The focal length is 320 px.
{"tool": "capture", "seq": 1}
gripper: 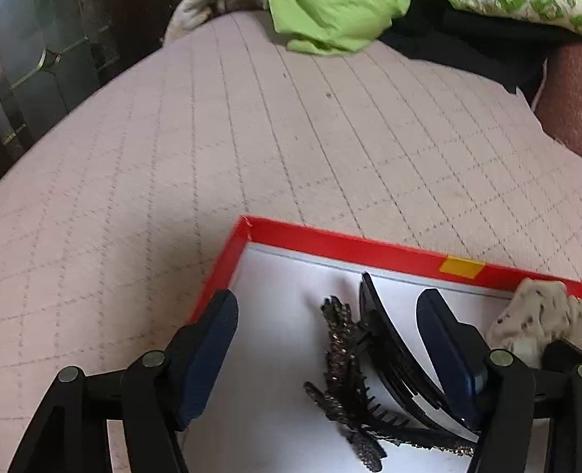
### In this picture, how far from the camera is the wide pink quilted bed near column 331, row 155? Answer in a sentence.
In this image, the depth of the wide pink quilted bed near column 331, row 155 is roughly 24.9 cm.

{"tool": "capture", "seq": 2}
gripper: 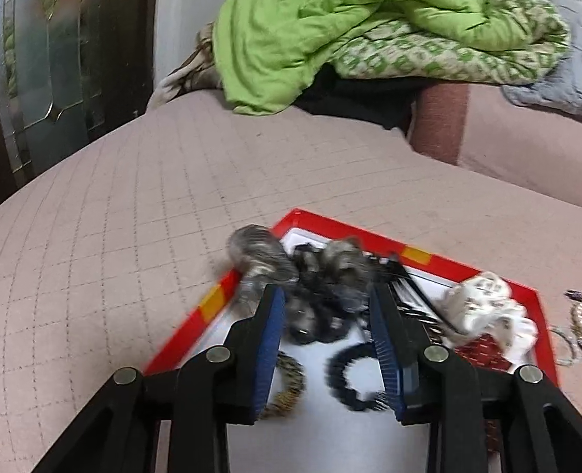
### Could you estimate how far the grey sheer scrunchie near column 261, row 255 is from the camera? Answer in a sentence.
The distance from the camera to the grey sheer scrunchie near column 261, row 255 is 21.4 cm.

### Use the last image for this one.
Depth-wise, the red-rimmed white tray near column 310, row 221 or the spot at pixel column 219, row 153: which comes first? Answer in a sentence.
Comparing the red-rimmed white tray near column 310, row 221 with the spot at pixel column 219, row 153, the nearer to the camera is the red-rimmed white tray near column 310, row 221.

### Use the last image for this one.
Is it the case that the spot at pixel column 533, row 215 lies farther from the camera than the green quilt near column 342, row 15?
no

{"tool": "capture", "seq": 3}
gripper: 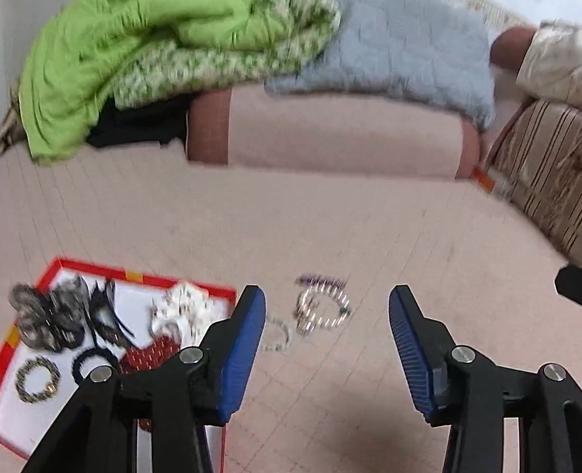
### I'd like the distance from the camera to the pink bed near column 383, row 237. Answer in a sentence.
The camera is separated from the pink bed near column 383, row 237 by 56.6 cm.

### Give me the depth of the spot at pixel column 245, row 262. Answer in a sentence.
The distance between the lens and the spot at pixel column 245, row 262 is 47.2 cm.

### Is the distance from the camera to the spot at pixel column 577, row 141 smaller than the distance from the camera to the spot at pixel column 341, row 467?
no

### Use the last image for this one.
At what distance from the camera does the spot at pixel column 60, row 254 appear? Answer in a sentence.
The spot at pixel column 60, row 254 is at a depth of 40.2 cm.

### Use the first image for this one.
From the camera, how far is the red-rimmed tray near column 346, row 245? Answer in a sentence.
The depth of the red-rimmed tray near column 346, row 245 is 17.6 cm.

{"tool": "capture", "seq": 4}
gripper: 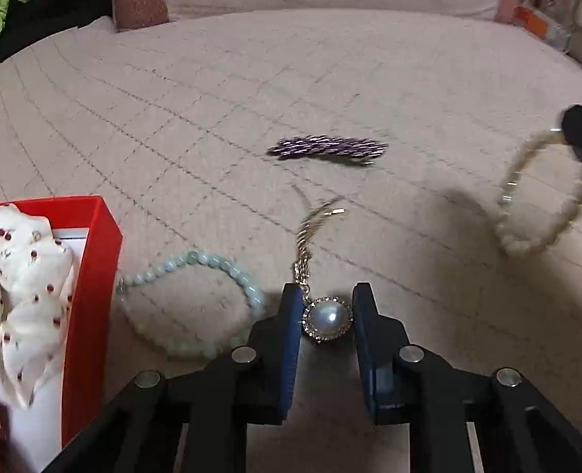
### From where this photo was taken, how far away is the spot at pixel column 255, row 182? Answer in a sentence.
The distance from the camera to the spot at pixel column 255, row 182 is 17.5 cm.

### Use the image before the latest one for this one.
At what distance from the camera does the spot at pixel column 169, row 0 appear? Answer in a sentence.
Seen from the camera, the spot at pixel column 169, row 0 lies at a depth of 54.1 cm.

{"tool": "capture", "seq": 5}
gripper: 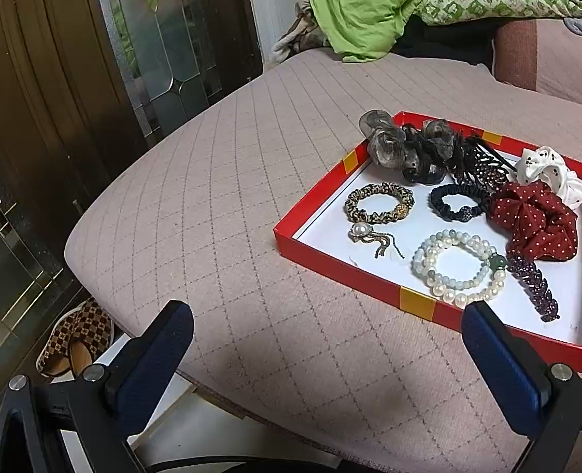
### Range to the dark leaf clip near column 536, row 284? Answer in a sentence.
Measured from the camera, the dark leaf clip near column 536, row 284 is 18.5 cm away.

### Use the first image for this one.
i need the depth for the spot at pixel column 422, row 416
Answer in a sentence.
The distance between the camera and the spot at pixel column 422, row 416 comes out to 12.8 cm.

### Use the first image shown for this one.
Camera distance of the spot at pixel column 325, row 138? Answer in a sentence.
Measured from the camera, the spot at pixel column 325, row 138 is 26.1 cm away.

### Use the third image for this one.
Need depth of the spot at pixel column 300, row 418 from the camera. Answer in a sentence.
The spot at pixel column 300, row 418 has a depth from the camera of 29.2 cm.

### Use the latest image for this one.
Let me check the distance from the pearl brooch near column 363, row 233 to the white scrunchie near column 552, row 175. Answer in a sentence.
The distance from the pearl brooch near column 363, row 233 to the white scrunchie near column 552, row 175 is 20.7 cm.

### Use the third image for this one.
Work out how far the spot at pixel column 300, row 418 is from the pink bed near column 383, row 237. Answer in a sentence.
A string stretched from the spot at pixel column 300, row 418 to the pink bed near column 383, row 237 would measure 36.9 cm.

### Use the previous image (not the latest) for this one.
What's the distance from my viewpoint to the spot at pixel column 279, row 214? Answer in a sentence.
The range from the camera to the spot at pixel column 279, row 214 is 16.3 cm.

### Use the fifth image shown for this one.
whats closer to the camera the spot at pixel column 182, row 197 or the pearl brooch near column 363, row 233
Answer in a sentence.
The spot at pixel column 182, row 197 and the pearl brooch near column 363, row 233 differ in depth, and the closer of them is the pearl brooch near column 363, row 233.

